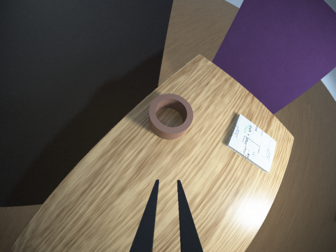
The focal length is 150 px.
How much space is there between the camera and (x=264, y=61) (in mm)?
632

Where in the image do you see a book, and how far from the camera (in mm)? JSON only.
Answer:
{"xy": [252, 144], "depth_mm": 395}

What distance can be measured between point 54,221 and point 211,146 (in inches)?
18.35

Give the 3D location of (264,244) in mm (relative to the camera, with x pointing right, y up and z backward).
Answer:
(1014, -1247, -1003)

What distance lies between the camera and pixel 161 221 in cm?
29.9

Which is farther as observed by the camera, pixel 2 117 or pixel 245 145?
pixel 245 145

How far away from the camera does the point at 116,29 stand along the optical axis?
0.341 m

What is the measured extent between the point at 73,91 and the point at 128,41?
0.235 m

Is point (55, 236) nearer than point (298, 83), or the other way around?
point (55, 236)

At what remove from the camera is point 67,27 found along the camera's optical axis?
22.1cm

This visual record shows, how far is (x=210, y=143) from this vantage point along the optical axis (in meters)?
0.390

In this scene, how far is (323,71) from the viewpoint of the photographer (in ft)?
1.311

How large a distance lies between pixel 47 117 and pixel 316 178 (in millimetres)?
2963

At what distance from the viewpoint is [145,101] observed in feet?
1.342

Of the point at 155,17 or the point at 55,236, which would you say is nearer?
the point at 55,236

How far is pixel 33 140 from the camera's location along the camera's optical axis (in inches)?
12.87

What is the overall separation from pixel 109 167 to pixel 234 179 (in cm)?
32.6

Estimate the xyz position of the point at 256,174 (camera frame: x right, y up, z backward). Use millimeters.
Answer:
(264, -144, -376)
